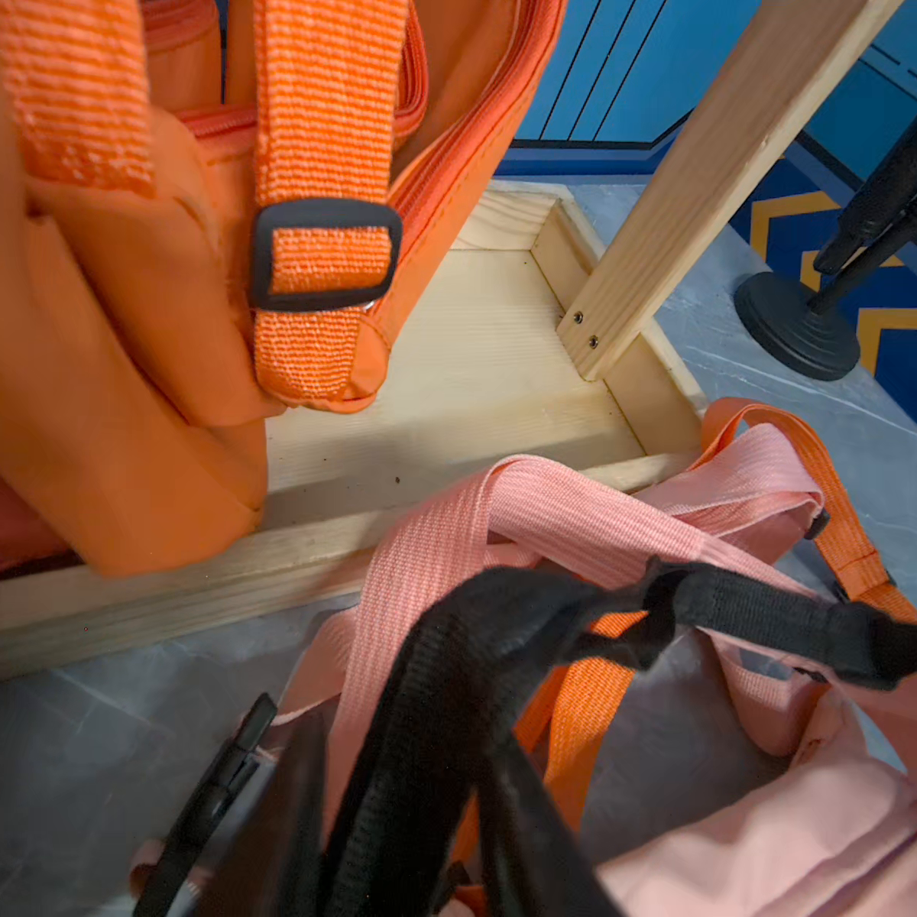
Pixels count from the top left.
the orange strap seen at (330, 46) sideways correction (inches) = left: 0.5
Tool tip up/down in camera frame to the orange strap seen at (330, 46) = up
the orange strap seen at (330, 46) distance from lens (inches) = 3.5
